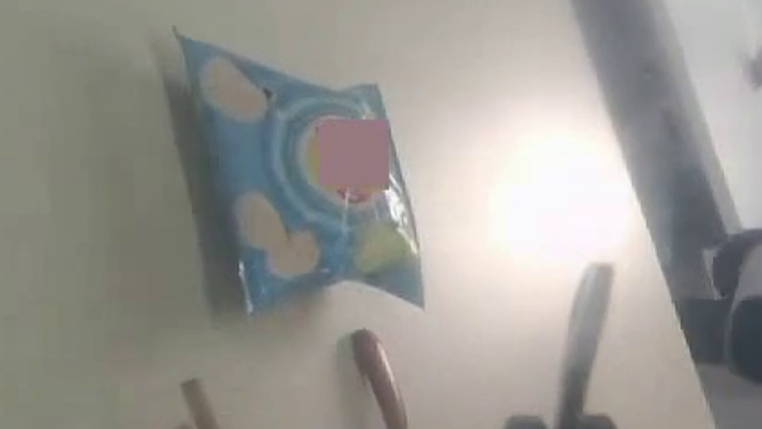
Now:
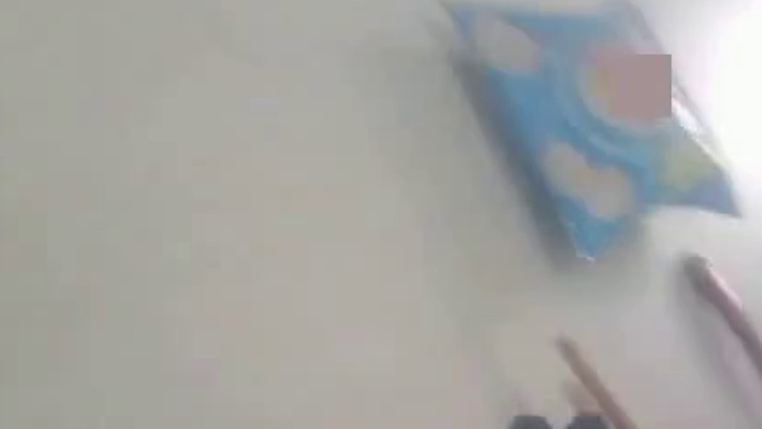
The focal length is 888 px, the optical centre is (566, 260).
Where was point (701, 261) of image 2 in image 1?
[370, 336]
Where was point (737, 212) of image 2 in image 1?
[420, 302]
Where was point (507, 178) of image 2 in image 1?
[195, 213]
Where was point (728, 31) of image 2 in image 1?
[461, 138]
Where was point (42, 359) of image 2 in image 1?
out of view
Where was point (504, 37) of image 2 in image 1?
[231, 81]
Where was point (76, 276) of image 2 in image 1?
out of view
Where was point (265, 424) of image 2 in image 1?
out of view
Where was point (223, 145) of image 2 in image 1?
out of view
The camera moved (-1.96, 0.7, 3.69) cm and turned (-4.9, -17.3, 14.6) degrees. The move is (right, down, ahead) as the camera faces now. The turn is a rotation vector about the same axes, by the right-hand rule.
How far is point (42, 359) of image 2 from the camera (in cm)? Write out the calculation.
Same point in image 1: out of view, so can't triangulate
Depth by eye ≈ 26.3 cm
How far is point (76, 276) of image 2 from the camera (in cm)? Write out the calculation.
Same point in image 1: out of view, so can't triangulate
Depth by eye ≈ 27.8 cm
